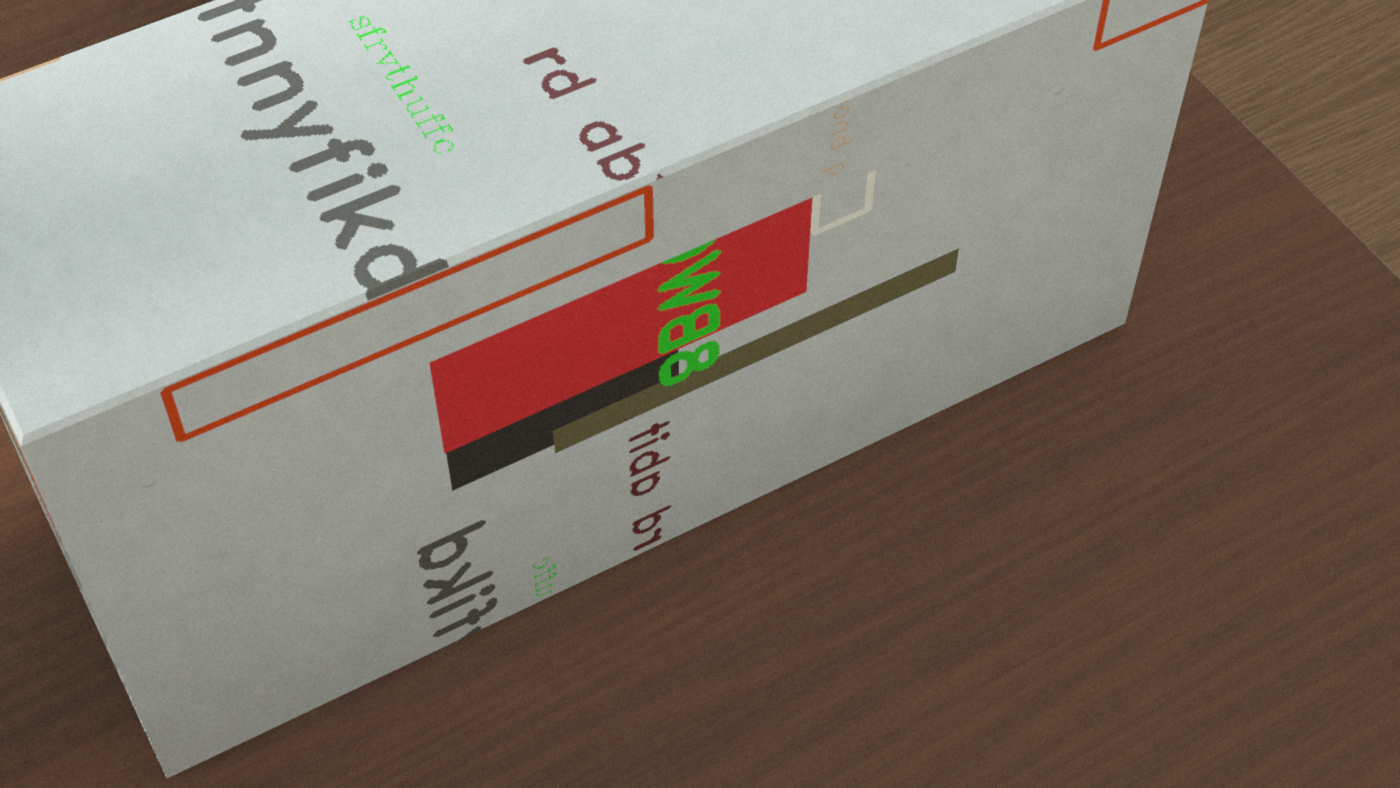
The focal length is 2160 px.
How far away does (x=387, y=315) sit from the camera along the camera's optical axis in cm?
27.7

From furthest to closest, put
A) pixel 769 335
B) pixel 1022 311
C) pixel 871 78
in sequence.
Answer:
pixel 1022 311 → pixel 769 335 → pixel 871 78

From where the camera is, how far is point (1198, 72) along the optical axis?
55.81 inches

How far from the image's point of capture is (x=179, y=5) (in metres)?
0.432

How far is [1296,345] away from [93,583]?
8.31 inches

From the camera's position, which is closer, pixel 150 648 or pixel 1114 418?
pixel 150 648

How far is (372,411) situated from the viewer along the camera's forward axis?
29.0cm

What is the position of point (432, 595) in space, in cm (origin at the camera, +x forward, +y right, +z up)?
(33.1, -4.1, -3.1)

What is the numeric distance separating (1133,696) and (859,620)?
0.045 meters

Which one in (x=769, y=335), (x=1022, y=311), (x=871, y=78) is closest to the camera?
(x=871, y=78)

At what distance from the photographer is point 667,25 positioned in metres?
0.301

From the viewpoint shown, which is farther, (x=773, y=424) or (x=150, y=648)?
(x=773, y=424)

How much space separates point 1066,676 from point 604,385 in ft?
0.295

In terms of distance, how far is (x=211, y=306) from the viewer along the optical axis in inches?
10.67

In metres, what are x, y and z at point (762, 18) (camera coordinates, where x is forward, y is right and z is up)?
(0.301, 0.009, 0.052)

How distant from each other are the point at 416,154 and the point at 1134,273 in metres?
0.141

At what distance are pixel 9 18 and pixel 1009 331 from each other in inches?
8.27

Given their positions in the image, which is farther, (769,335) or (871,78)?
(769,335)

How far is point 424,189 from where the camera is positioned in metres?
0.283

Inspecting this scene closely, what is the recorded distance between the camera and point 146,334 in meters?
0.268

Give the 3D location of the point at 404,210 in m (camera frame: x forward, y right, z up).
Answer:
(0.280, -0.038, 0.024)

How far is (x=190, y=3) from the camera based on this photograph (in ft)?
1.418

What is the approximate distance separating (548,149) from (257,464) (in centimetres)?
5.7
